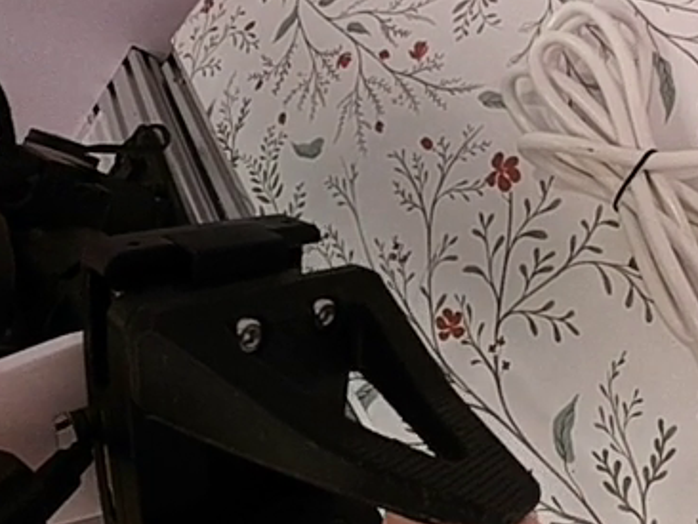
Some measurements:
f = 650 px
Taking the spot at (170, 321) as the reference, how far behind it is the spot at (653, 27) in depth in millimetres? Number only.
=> 141
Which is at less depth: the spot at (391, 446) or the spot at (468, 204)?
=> spot at (391, 446)
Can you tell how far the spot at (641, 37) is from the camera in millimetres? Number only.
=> 263
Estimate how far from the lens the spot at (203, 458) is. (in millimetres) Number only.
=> 147
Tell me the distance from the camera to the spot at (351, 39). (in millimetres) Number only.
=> 393
